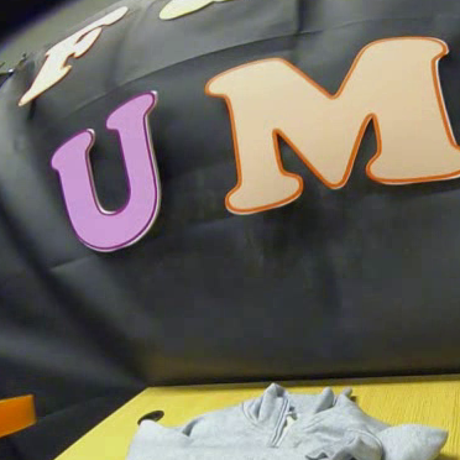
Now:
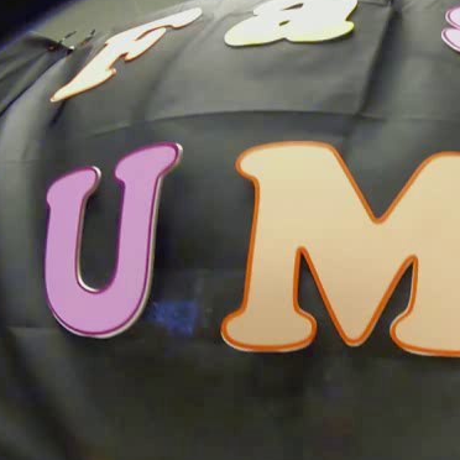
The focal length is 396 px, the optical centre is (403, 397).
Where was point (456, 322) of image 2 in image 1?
[424, 154]
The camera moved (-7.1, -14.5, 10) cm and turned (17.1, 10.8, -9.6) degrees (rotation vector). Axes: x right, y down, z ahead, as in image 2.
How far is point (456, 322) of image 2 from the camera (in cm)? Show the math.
Match in image 1: (424, 154)
Lens distortion: too large to triangulate
Depth ≈ 45.3 cm
